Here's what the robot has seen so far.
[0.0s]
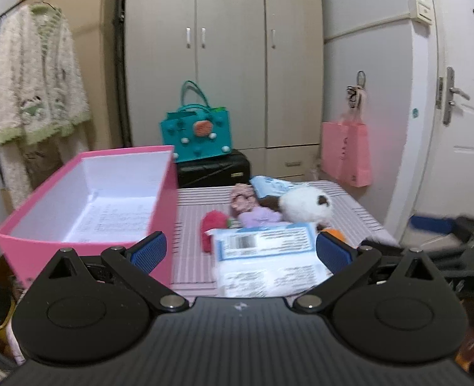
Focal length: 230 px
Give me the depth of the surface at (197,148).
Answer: The distance from the camera to the surface at (197,148) is 100.8 centimeters.
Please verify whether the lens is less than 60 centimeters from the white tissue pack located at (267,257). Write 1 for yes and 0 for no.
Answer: 1
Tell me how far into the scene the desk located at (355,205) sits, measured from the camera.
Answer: From the viewpoint of this photo, the desk located at (355,205) is 44.7 centimeters away.
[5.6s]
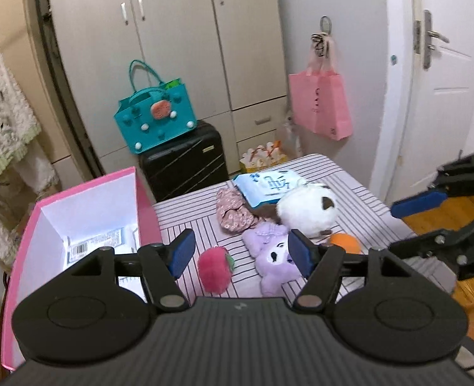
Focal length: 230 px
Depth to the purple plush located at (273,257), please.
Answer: The purple plush located at (273,257) sits 27.6 centimeters from the camera.
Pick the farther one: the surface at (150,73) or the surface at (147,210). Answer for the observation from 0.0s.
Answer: Checking the surface at (150,73) against the surface at (147,210), the farther from the camera turns out to be the surface at (150,73).
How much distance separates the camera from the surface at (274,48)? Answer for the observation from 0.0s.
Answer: Relative to the camera, the surface at (274,48) sits at a depth of 102.5 centimeters.
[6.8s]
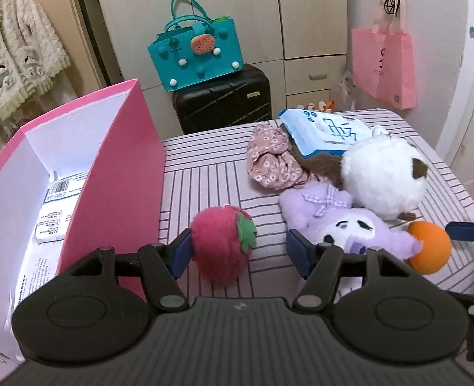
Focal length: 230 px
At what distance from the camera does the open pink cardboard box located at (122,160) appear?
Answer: The picture puts the open pink cardboard box located at (122,160) at a depth of 16.2 centimeters.
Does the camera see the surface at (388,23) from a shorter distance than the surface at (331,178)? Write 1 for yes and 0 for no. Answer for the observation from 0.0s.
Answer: 1
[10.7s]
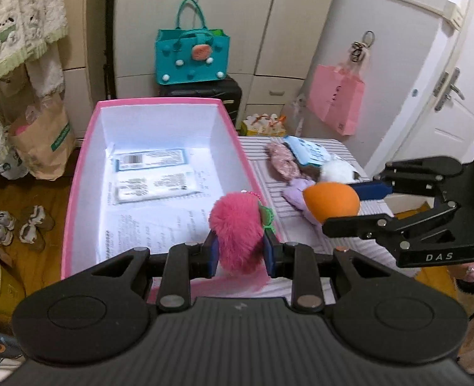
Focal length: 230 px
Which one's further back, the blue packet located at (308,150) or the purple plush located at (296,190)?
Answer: Out of the blue packet located at (308,150) and the purple plush located at (296,190), the one further from the camera is the blue packet.
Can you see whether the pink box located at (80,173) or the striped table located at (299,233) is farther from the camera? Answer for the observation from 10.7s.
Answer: Comparing how far the pink box located at (80,173) and the striped table located at (299,233) are from the camera, the farther is the striped table.
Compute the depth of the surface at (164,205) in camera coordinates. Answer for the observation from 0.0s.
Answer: From the lens, the surface at (164,205) is about 28.4 centimeters away.
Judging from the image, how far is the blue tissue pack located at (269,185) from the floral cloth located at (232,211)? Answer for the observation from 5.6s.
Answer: Measured in 3D, the distance from the blue tissue pack located at (269,185) to the floral cloth located at (232,211) is 8.1 centimeters.
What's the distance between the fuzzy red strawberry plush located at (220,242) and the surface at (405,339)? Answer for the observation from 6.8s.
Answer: The Euclidean distance from the fuzzy red strawberry plush located at (220,242) to the surface at (405,339) measures 12.0 centimeters.
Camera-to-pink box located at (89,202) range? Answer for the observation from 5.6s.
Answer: The camera is separated from the pink box located at (89,202) by 33.3 centimeters.
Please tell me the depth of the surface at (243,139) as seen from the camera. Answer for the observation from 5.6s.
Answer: Looking through the camera, the surface at (243,139) is about 126.9 centimeters away.
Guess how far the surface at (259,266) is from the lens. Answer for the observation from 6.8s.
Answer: The surface at (259,266) sits 18.4 centimeters from the camera.
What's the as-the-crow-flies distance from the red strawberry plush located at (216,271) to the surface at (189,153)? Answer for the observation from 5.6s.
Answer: The red strawberry plush located at (216,271) and the surface at (189,153) sit about 72.1 centimeters from each other.
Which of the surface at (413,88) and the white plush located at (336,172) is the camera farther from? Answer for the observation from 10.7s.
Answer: Out of the surface at (413,88) and the white plush located at (336,172), the one further from the camera is the surface at (413,88).
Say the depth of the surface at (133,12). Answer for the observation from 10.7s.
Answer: Measured from the camera, the surface at (133,12) is 67.7 centimeters away.
